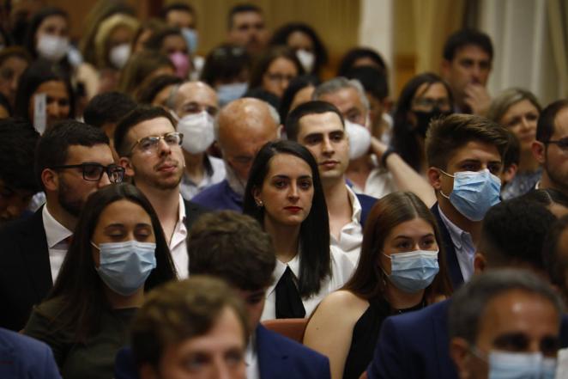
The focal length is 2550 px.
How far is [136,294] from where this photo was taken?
9742 millimetres

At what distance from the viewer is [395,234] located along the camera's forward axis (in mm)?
10109

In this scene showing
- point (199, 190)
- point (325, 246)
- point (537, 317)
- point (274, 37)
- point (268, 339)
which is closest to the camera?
point (537, 317)

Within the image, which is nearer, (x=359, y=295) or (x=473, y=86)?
(x=359, y=295)

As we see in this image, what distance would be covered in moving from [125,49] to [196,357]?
14696mm

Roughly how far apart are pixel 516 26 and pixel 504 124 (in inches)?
195

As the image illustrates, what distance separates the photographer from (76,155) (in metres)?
11.2

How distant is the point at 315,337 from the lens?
32.6 feet

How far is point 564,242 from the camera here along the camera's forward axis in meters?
8.20

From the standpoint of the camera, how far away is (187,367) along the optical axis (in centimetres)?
673

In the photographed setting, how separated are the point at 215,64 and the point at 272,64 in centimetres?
63

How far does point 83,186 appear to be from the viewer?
439 inches

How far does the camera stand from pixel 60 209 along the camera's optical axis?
11102 mm

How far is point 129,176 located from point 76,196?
1409mm

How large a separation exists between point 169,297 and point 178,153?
544 cm

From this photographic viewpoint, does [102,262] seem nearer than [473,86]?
Yes

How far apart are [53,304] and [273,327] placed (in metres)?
0.98

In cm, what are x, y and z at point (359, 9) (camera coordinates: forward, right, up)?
(2350, 70, 165)

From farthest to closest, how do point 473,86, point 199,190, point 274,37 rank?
point 274,37
point 473,86
point 199,190

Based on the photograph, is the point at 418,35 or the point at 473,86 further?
the point at 418,35

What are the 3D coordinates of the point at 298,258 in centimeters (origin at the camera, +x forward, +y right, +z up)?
(1153, 6, -31)

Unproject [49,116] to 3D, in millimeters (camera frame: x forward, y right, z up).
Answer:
(15633, -1437, 447)

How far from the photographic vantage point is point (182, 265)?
38.7 ft
